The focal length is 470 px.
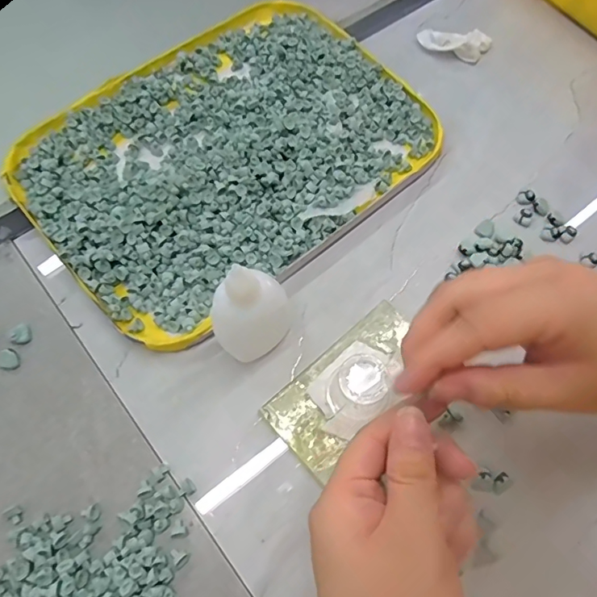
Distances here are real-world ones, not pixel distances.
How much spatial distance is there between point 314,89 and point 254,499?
29.6cm

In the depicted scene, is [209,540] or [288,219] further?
[288,219]

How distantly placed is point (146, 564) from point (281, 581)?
0.070 metres

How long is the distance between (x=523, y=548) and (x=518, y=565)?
10mm

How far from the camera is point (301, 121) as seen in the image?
35.1cm

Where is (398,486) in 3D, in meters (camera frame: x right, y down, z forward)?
(0.041, 0.076, 0.186)

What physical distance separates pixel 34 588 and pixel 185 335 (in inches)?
5.80

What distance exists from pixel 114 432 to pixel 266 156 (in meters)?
0.203

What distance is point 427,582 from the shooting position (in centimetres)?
16.3

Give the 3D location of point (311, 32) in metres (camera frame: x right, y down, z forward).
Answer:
(0.012, -0.215, 0.395)

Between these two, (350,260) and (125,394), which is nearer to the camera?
(125,394)

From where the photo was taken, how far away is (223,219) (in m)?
0.325

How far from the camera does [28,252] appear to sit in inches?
12.99

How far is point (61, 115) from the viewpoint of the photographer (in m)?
0.363

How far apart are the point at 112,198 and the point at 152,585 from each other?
241mm

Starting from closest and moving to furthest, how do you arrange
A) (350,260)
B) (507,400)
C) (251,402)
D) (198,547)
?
(507,400), (198,547), (251,402), (350,260)

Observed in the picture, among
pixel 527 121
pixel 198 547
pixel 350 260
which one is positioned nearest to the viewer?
pixel 198 547

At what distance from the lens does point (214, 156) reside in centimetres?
33.8

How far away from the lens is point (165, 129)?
36.3 centimetres

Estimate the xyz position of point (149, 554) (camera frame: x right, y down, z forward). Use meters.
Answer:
(-0.077, 0.133, 0.245)

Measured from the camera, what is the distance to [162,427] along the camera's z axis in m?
0.281

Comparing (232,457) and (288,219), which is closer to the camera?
(232,457)

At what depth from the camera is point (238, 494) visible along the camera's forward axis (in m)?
0.262
